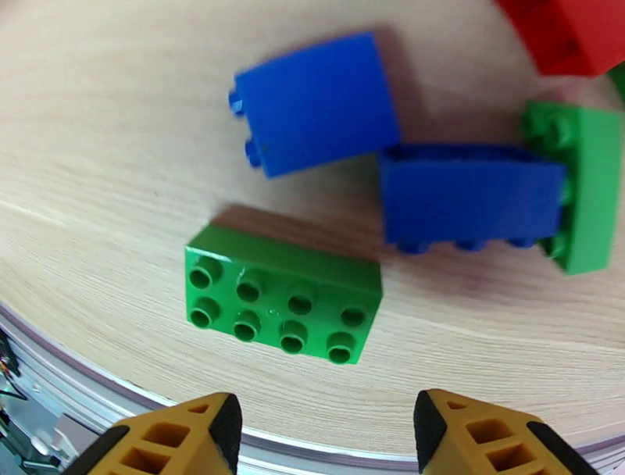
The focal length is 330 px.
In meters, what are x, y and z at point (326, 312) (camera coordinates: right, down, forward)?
(0.001, 0.020, 0.100)

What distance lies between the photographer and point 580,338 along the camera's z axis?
12.0 centimetres

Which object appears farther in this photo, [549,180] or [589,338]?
[589,338]

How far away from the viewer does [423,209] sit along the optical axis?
0.071m

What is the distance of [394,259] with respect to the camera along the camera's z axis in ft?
0.365

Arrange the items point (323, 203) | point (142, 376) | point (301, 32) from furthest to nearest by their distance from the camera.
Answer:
point (142, 376) → point (323, 203) → point (301, 32)

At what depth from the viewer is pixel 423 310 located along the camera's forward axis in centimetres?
11.9

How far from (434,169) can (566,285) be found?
96 millimetres

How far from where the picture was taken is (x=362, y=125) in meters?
0.079

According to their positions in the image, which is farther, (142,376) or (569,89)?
(142,376)

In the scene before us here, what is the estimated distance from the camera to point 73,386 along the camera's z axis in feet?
0.640

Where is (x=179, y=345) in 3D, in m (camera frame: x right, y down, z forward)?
(-0.069, 0.048, 0.142)

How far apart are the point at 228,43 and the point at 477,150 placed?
83 mm

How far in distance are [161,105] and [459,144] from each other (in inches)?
3.92

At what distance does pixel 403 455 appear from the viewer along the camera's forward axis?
169 millimetres

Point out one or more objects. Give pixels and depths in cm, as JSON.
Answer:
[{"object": "green eight-stud lego", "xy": [283, 305], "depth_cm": 10.0}]

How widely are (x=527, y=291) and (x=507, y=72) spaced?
84 mm

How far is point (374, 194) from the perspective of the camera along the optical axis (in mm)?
102
